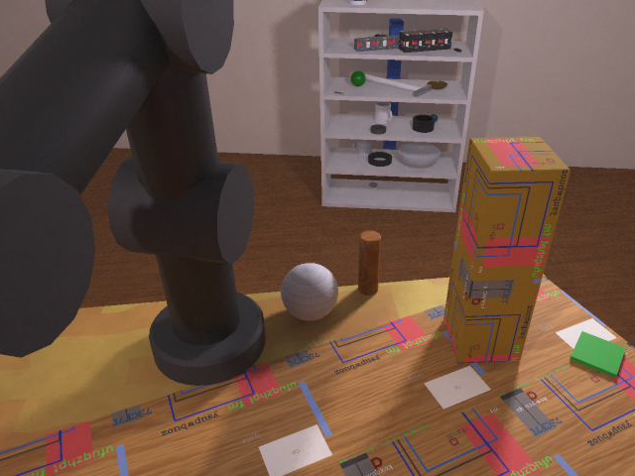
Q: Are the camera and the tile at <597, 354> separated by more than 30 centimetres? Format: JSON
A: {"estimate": true}
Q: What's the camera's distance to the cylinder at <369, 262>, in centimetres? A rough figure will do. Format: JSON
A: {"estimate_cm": 64}
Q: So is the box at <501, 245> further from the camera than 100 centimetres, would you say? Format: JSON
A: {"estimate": false}
